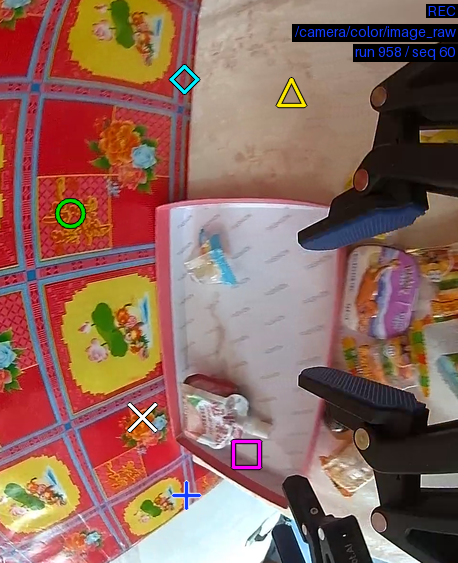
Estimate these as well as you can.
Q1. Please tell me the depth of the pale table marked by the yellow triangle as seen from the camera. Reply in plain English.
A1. The distance between the lens and the pale table marked by the yellow triangle is 0.189 m.

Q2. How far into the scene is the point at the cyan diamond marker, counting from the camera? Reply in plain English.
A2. The point at the cyan diamond marker is at a depth of 0.246 m.

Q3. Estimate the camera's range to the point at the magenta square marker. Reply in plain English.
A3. The point at the magenta square marker appears at a camera distance of 0.289 m.

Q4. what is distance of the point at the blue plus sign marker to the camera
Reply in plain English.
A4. The camera sees the point at the blue plus sign marker at a depth of 0.377 m.

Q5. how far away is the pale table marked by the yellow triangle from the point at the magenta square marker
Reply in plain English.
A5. The Euclidean distance from the point at the magenta square marker to the pale table marked by the yellow triangle measures 0.355 m.

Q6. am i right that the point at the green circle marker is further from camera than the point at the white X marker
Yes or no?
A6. No

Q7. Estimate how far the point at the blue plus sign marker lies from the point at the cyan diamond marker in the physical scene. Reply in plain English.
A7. The segment joining the point at the cyan diamond marker and the point at the blue plus sign marker has a length of 0.567 m.

